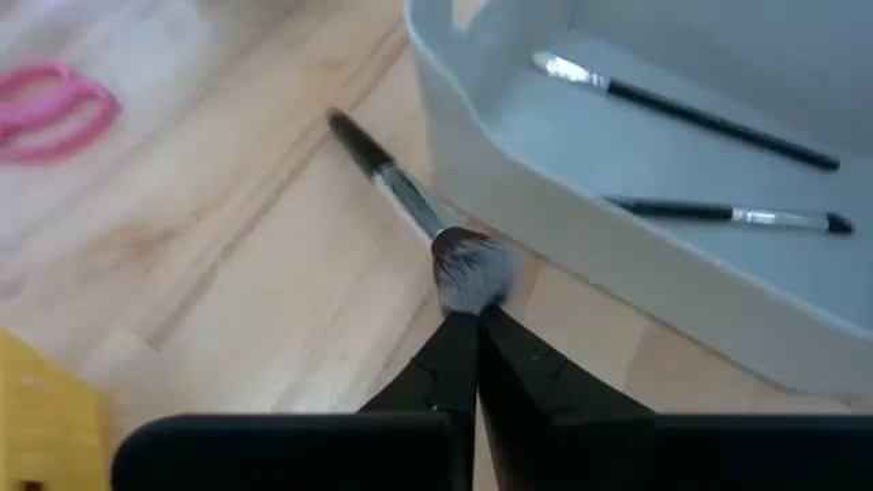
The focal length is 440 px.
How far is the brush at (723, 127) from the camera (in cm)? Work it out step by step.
Physical span ~ 14.6 cm
Opposite edges: (533, 57), (836, 170)
Span in the image = sqrt((836 - 533)**2 + (170 - 57)**2) = 323 px
Depth = focal length * physical span / span in the image = 440 * 14.6 / 323 = 19.9 cm
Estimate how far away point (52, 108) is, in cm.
20.4
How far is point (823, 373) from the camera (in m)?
0.14
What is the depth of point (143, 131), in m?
0.20
